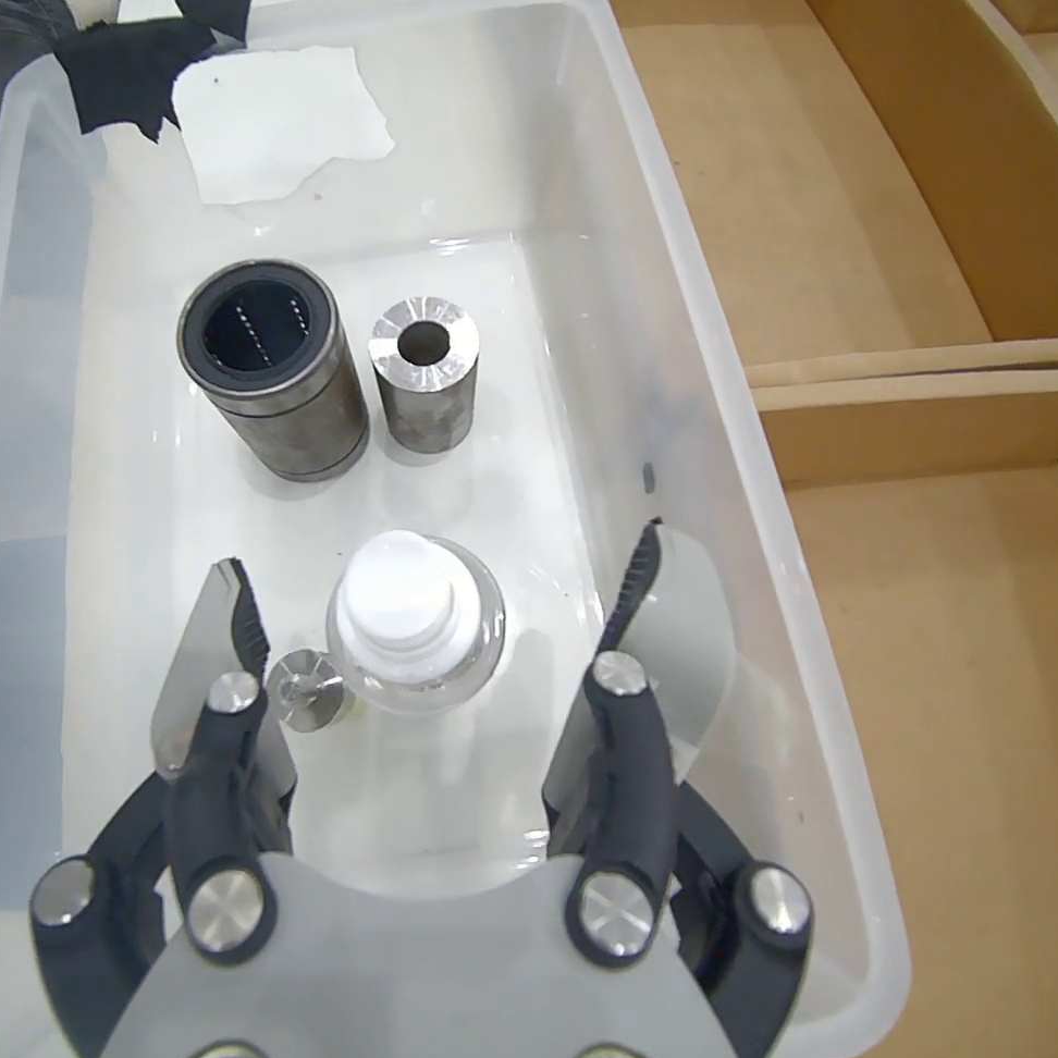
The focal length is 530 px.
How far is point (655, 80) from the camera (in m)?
0.275
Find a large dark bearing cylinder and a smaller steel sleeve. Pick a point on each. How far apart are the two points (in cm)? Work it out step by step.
Large dark bearing cylinder: pixel (278, 372), depth ≈ 15.9 cm
Smaller steel sleeve: pixel (426, 377), depth ≈ 17.7 cm
Gap in the image plane ≈ 4.5 cm
Depth gap = 17.7 - 15.9 = 1.8 cm
Total distance = sqrt(gap in the image plane^2 + depth gap^2) = sqrt(4.5^2 + 1.8^2) = 4.8 cm
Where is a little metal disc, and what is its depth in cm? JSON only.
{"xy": [306, 690], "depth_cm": 17.1}
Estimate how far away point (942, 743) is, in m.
0.191
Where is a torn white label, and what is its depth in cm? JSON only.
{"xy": [278, 122], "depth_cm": 18.7}
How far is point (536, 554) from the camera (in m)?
0.215
